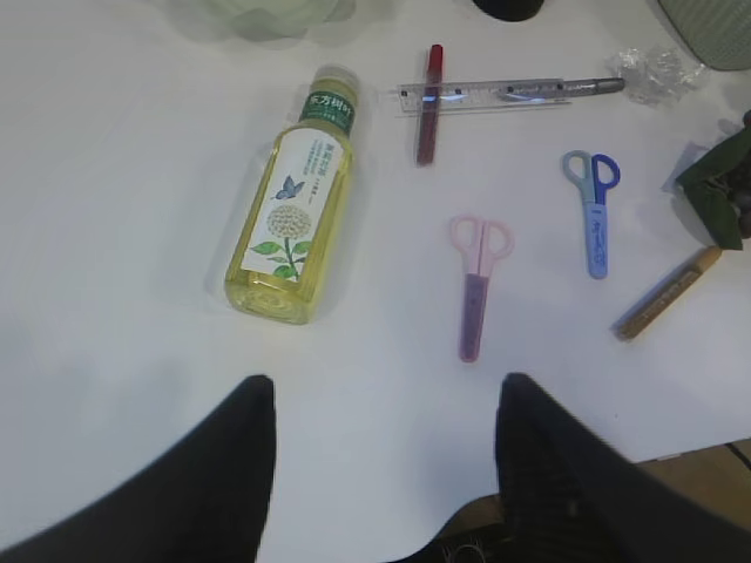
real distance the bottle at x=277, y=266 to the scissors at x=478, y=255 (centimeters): 17.5
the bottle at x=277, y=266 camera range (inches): 14.4
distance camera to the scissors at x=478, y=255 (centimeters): 46.4
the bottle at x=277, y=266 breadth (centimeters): 6.1
